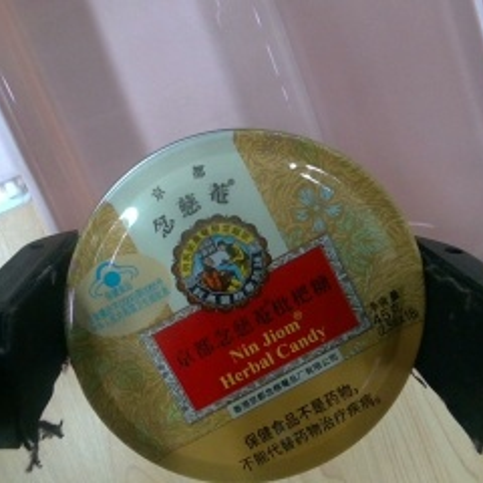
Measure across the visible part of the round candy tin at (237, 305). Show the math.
Real size ≈ 6.4 cm
Edges: (69, 305), (423, 305)
Apparent size = 423 - 69 = 354 px
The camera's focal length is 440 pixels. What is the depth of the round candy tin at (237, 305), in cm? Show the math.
Depth = focal length · real size / apparent size = 440 · 6.4 / 354 = 8.0 cm
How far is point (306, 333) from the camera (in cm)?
7.9
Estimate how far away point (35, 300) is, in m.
0.075
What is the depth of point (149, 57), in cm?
24.2
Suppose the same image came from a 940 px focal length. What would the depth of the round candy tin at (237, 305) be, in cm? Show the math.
Depth = focal length · real size / apparent size = 940 · 6.4 / 354 = 17.0 cm
